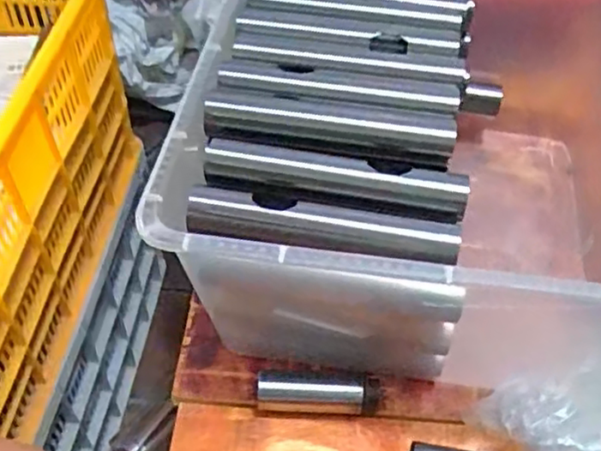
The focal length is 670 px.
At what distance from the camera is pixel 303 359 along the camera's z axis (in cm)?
42.1

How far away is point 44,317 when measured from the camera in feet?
2.553

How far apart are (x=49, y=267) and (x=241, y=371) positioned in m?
0.439

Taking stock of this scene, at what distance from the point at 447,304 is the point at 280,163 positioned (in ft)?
0.385

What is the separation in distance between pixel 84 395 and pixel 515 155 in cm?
65.3

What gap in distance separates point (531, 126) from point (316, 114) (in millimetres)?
292

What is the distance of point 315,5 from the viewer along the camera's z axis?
0.446m

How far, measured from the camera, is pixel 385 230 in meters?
0.338

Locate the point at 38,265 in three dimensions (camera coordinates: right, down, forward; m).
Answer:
(-0.294, 0.046, 0.755)

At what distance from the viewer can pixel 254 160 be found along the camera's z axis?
0.363 meters

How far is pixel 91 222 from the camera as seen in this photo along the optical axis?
904mm

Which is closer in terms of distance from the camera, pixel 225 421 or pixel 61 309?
pixel 225 421

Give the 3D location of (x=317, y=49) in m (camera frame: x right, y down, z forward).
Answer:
(0.011, -0.107, 0.418)

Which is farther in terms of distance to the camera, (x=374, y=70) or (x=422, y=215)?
(x=374, y=70)

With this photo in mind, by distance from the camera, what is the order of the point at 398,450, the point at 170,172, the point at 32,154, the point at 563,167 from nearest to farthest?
1. the point at 170,172
2. the point at 398,450
3. the point at 563,167
4. the point at 32,154

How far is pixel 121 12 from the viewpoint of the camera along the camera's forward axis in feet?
4.593

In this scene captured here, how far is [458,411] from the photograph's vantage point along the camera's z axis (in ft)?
1.331

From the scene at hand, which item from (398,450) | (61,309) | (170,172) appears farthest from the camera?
(61,309)

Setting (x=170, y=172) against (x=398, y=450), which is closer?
(x=170, y=172)

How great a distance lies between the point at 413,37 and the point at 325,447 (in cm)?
26.1

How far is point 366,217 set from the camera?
344mm

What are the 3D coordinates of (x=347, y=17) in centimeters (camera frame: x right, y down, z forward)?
(3.1, -13.3, 44.1)

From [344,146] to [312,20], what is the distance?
112 mm
